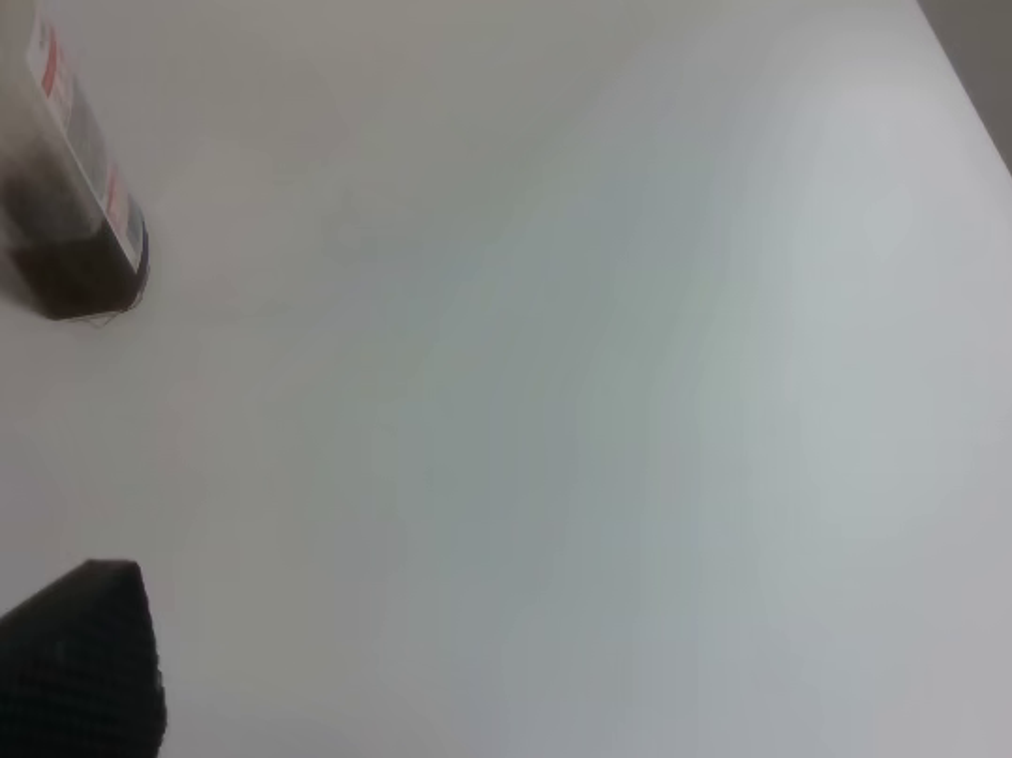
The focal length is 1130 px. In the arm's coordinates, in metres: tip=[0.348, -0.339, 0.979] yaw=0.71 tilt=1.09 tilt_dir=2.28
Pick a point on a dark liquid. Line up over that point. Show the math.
Dark liquid: at (74, 267)
Where the gripper would land: below the picture
Gap right in the picture: about -0.202 m
Gap up in the picture: about 0.256 m
Picture right, in the arm's axes = (cos(yaw), sin(yaw)) = (cos(0.71), sin(0.71)) = (0.758, 0.652)
Picture up, in the arm's axes = (-sin(yaw), cos(yaw)) = (-0.652, 0.758)
Move = gap right * picture right + gap up * picture up = -0.202 * (0.758, 0.652) + 0.256 * (-0.652, 0.758) = (-0.320, 0.062) m
New position = tip + move = (0.348, -0.339) + (-0.320, 0.062) = (0.028, -0.277) m
Distance to move = sqrt((-0.320)^2 + 0.062^2) = 0.326 m
Lined up before the move (within 0.02 m)? 0.326 >= 0.02, so no
